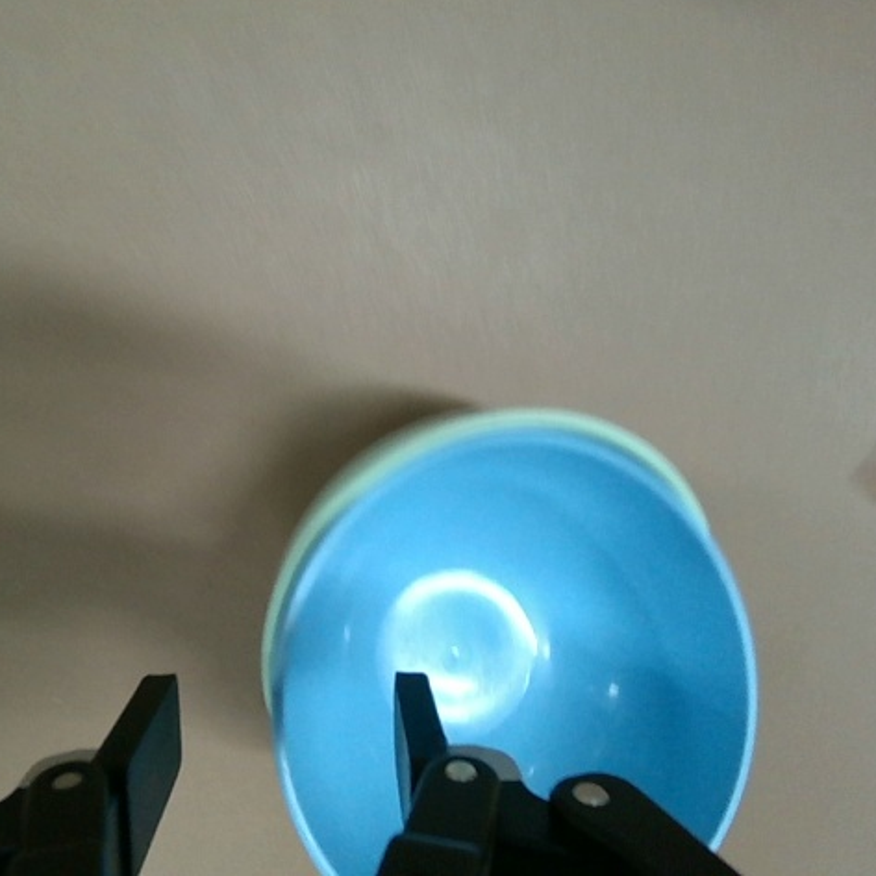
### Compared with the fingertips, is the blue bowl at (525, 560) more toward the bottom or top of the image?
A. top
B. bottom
A.

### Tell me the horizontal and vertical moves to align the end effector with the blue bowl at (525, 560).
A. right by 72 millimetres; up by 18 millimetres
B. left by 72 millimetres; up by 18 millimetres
A.

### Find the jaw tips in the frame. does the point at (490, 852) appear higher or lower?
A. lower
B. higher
A.

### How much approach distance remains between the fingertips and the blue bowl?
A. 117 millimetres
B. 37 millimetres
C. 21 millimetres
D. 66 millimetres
D.

